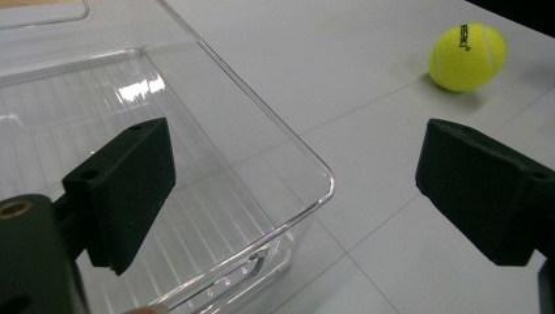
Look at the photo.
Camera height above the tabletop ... 15.5 cm
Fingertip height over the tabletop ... 7.9 cm
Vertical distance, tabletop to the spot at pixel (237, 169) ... 0.0 cm
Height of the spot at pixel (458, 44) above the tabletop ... 5.1 cm
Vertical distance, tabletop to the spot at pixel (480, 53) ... 5.2 cm
